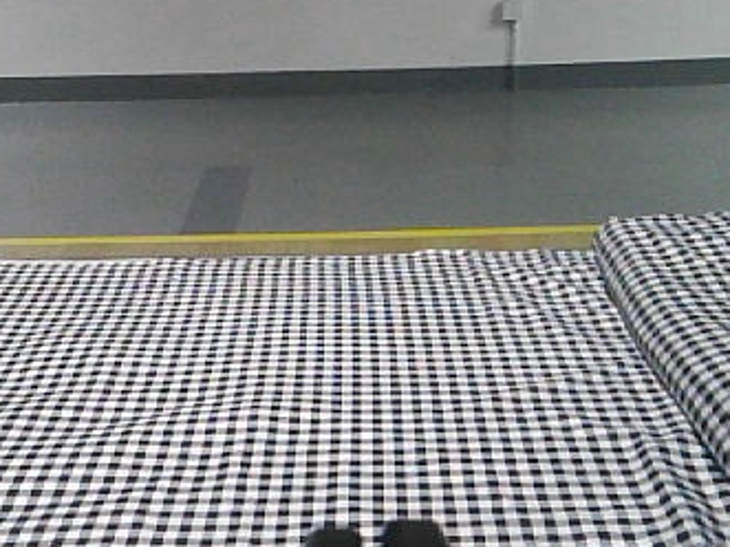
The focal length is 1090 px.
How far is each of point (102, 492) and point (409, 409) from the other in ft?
1.024

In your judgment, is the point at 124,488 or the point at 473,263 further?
the point at 473,263

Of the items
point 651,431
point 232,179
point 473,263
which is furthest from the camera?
point 232,179

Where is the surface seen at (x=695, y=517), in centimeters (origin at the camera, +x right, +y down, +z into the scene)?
(27.1, 20.1, 89.0)

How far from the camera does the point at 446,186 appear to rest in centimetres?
337.9

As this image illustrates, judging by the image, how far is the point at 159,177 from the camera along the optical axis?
3.559 meters

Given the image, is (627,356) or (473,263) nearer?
(627,356)

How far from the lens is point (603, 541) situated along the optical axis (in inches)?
34.53

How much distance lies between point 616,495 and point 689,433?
0.427ft

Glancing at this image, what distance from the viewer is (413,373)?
3.834 ft

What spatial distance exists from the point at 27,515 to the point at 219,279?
0.557 metres

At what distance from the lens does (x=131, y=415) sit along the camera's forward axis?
1.092 m

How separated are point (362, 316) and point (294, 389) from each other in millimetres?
199

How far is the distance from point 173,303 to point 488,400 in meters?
0.462

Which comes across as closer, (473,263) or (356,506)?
(356,506)

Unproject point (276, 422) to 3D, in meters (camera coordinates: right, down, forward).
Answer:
(-0.088, 0.148, 1.075)

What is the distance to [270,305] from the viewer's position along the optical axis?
135.4cm

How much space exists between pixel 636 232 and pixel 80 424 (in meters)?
0.722

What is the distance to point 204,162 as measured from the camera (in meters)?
3.698

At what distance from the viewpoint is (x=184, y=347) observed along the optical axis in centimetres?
124.6

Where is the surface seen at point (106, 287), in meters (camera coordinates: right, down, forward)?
(-0.337, 0.020, 1.428)

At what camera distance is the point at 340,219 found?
3.129 m

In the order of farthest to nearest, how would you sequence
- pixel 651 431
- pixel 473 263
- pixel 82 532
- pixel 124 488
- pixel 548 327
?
pixel 473 263
pixel 548 327
pixel 651 431
pixel 124 488
pixel 82 532
